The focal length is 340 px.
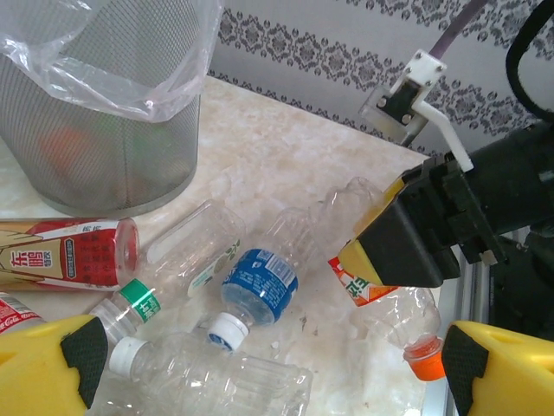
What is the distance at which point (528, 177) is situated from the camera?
0.621 feet

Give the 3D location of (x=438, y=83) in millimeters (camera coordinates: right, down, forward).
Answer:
(285, -216, 575)

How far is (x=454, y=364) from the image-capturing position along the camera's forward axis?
89 mm

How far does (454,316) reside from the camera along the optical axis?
1.252 ft

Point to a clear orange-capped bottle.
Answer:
[394,316]

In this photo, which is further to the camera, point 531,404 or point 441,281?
point 441,281

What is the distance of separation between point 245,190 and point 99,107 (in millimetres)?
228

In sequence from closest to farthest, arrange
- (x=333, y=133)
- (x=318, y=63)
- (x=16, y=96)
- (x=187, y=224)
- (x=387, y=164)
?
(x=16, y=96)
(x=187, y=224)
(x=387, y=164)
(x=333, y=133)
(x=318, y=63)

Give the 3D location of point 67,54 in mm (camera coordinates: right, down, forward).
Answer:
(-149, -114, 245)

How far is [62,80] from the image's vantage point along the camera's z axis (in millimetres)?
254

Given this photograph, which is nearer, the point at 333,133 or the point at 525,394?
the point at 525,394

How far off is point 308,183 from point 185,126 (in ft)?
0.644

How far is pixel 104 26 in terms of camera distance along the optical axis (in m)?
0.241

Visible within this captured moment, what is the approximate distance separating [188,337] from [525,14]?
0.601m

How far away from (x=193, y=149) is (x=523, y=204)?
0.353m

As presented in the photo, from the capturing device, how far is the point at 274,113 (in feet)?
2.022

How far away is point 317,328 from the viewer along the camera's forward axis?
0.346m

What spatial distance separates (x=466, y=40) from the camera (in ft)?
1.703
